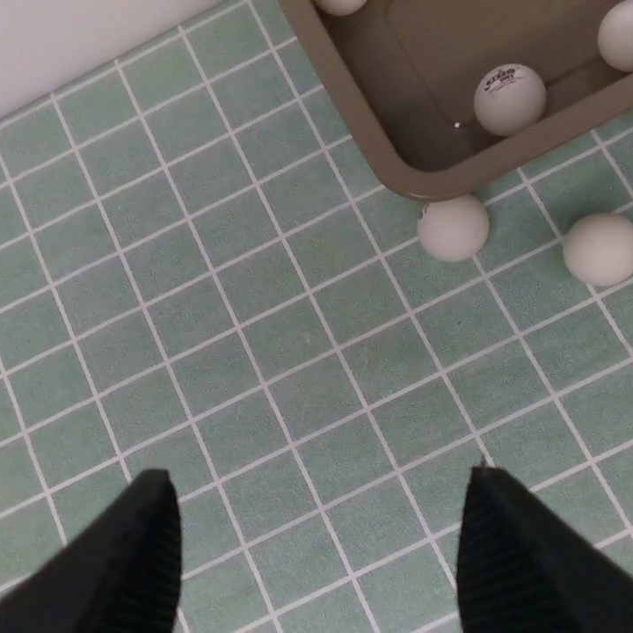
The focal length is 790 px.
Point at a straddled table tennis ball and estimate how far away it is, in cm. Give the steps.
Pixel: (603, 238)
Edge pixels: (602, 213), (602, 286)
Apparent size = 286 − 213 = 73 px
True size ≈ 3.9 cm
Distance from the camera = focal length × true size / apparent size = 790 × 3.9 / 73 = 42.2 cm
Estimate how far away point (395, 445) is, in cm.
44.7
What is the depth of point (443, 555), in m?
0.429
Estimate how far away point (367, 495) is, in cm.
44.3
